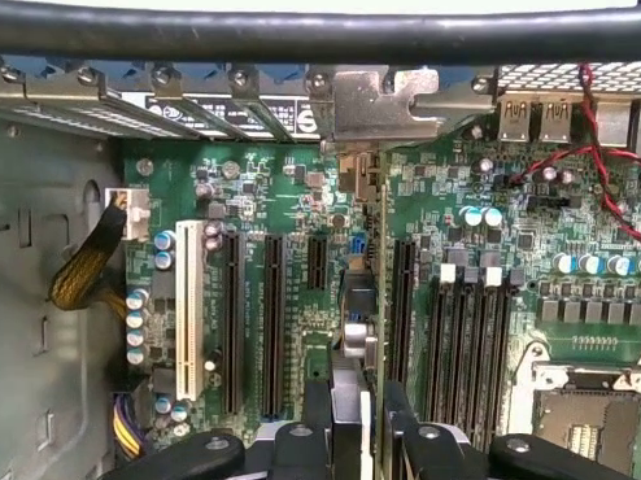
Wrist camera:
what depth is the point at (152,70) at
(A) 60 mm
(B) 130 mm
B
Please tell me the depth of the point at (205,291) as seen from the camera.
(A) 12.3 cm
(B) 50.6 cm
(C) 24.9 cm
C
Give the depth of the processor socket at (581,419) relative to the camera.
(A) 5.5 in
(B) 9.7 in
B
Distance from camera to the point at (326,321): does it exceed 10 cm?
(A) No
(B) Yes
B
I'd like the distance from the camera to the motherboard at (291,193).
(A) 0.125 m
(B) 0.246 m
B
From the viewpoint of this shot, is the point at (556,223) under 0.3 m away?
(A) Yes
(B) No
A
